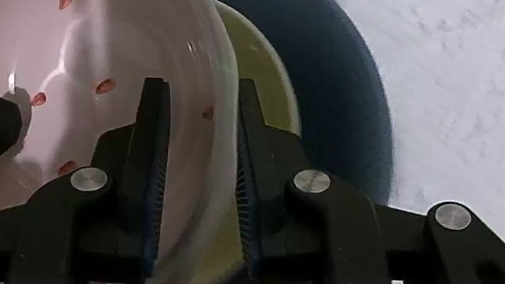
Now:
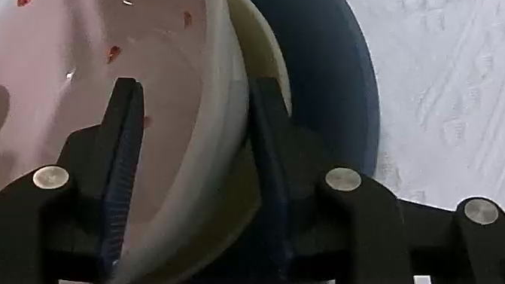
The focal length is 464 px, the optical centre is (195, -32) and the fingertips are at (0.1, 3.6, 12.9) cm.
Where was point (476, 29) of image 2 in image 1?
[494, 47]
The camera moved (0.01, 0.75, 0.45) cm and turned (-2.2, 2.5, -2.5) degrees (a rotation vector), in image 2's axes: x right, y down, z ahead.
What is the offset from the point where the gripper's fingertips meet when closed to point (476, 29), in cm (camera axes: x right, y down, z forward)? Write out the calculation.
Match in image 1: (494, 47)
Lens distortion: too large to triangulate
Depth by eye ≈ 18.6 cm
Right of the camera ≈ 13.1 cm
Down from the camera ≈ 2.8 cm
Offset = (right, down, depth) - fingertips = (13.1, 2.8, 18.6) - (0.1, 3.6, 12.9) = (13.0, -0.8, 5.7) cm
Between the fingers? no
